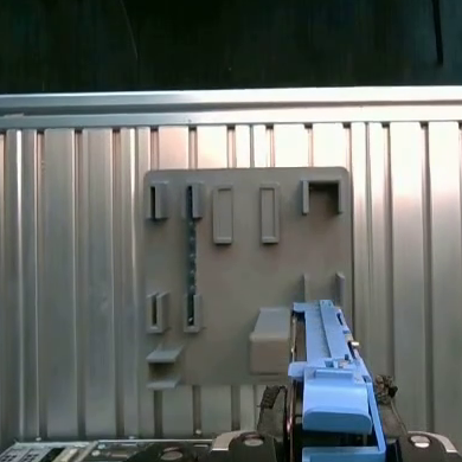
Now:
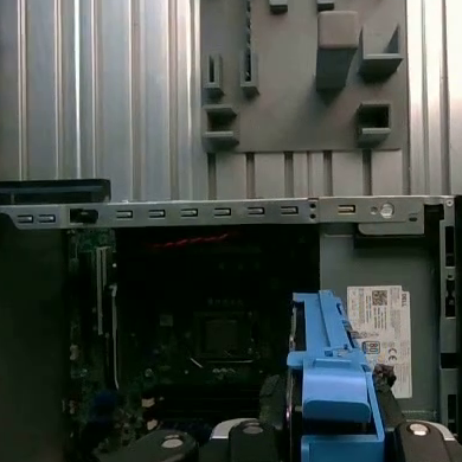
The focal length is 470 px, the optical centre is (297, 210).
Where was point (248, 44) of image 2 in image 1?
[191, 284]
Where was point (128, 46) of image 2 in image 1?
[72, 271]
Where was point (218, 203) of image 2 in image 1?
out of view
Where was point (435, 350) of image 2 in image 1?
out of view
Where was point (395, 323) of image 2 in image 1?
out of view
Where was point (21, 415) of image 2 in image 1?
out of view
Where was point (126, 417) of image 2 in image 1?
out of view
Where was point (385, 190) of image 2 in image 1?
hidden
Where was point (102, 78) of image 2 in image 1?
[45, 302]
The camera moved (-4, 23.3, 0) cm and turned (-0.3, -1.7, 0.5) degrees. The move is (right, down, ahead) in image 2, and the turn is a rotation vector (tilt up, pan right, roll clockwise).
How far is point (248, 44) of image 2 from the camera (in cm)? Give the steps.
Same point in image 1: (191, 284)
Lens distortion: small
Without the rotation = (191, 284) rotated by (0.3, 1.7, -0.5) degrees = (206, 282)
Shift in y = 282 - 44 = 238 px
Pixels from centre = 282 - 210 = 72 px
Depth = (focal length × move down - pixels from centre × move ahead) / shift = (470 × 23.3 - 72 × 0) / 238 = (10951 - 0) / 238 = 10951 / 238 = 46.0 cm
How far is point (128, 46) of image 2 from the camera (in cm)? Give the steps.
Same point in image 1: (72, 271)
Lens distortion: small
Without the rotation = (72, 271) rotated by (0.3, 1.7, -0.5) degrees = (90, 270)
Shift in y = 270 - 46 = 224 px
Pixels from centre = 270 - 210 = 60 px
Depth = (focal length × move down - pixels from centre × move ahead) / shift = (470 × 23.3 - 60 × 0) / 224 = (10951 - 0) / 224 = 10951 / 224 = 48.9 cm
